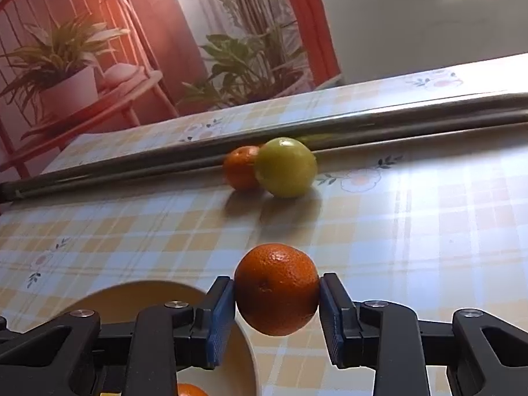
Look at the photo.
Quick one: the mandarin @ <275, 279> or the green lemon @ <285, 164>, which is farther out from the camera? My answer is the green lemon.
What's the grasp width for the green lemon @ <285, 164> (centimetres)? 4.7cm, roughly.
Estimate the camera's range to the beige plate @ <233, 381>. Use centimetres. Roughly 21.2cm from the viewpoint.
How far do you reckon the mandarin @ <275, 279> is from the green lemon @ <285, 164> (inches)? My estimate is 7.6in.
